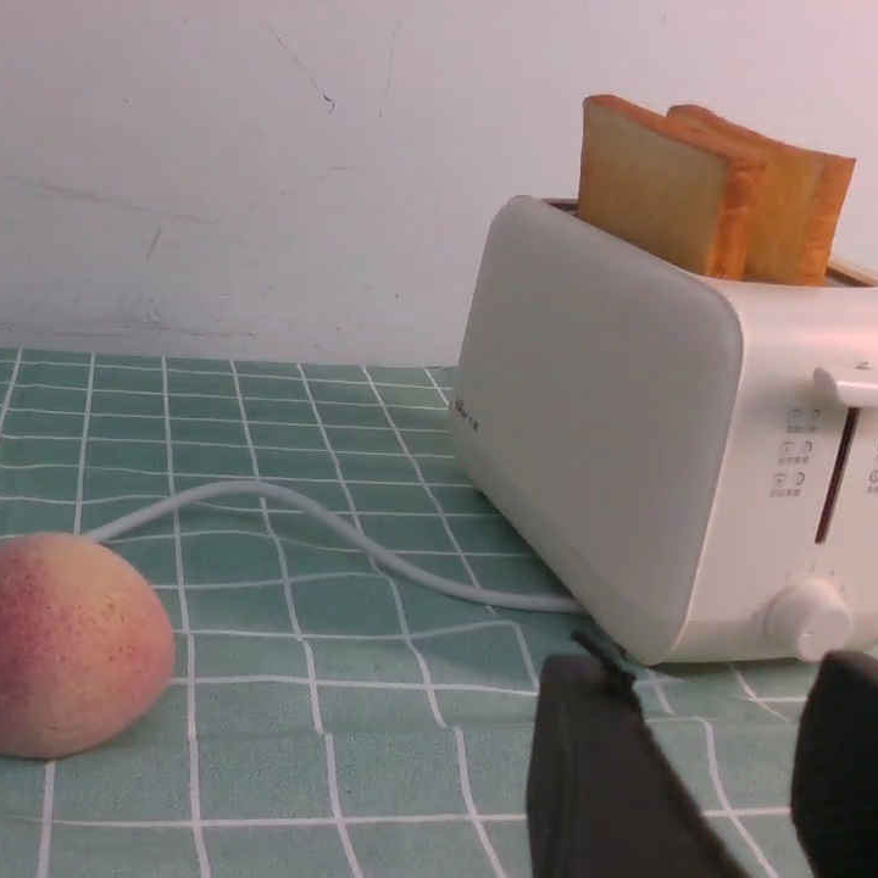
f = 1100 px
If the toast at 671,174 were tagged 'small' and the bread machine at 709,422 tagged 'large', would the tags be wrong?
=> no
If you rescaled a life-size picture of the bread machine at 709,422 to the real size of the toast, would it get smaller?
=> yes
